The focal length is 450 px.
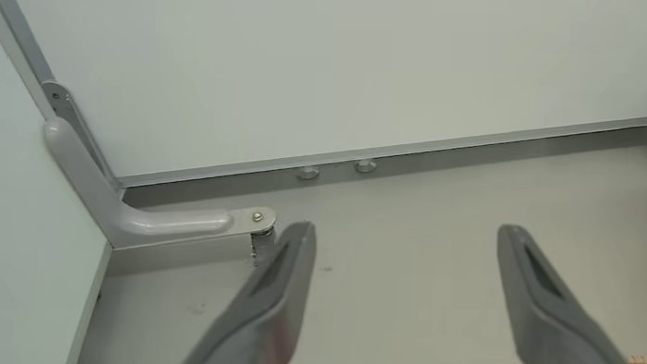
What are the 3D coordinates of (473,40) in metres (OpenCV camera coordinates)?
(0.212, -0.201, 0.624)

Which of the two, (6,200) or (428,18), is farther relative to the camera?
(428,18)

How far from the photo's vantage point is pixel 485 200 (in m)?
0.720

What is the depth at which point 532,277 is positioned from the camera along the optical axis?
8.4cm

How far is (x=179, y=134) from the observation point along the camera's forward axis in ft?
2.220

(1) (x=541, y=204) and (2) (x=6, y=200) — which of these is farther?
(1) (x=541, y=204)

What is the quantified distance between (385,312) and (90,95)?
0.472m

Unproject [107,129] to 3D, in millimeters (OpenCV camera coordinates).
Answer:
(-289, -69, 661)

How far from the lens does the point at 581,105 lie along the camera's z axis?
70.7 centimetres

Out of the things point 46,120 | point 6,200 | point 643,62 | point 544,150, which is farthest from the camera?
point 544,150

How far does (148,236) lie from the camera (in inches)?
23.79

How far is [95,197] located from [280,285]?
21.22 inches

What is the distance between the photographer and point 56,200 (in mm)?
512

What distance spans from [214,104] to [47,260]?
0.282m

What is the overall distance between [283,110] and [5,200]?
34.5 cm

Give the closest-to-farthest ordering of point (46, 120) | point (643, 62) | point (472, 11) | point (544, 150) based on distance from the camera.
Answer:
point (46, 120), point (472, 11), point (643, 62), point (544, 150)

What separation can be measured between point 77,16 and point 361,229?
17.64 inches

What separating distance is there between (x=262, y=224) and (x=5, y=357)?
12.06 inches

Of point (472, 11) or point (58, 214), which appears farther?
point (472, 11)

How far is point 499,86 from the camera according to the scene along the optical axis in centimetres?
67.3

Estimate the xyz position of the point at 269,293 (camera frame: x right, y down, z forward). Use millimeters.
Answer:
(-10, 21, 85)

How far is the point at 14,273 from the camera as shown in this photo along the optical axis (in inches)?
16.78

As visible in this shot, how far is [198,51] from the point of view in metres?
0.604
